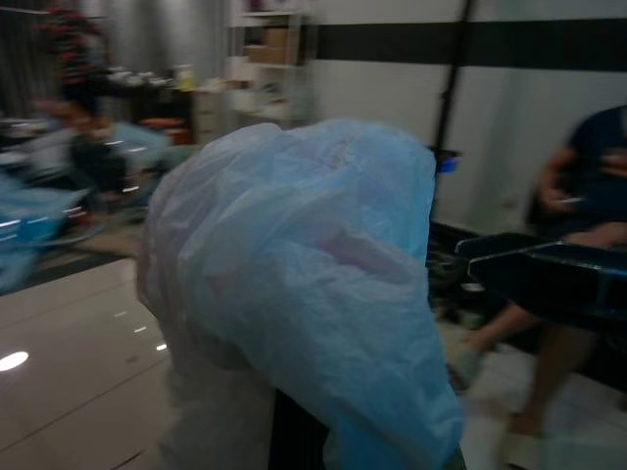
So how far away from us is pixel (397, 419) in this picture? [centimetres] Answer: 10.2 centimeters
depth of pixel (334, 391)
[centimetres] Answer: 10.2 centimeters
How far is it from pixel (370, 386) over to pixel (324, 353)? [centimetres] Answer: 1.4 centimeters
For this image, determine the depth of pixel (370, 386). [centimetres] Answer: 10.2 centimeters
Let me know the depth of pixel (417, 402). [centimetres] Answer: 10.2 centimeters
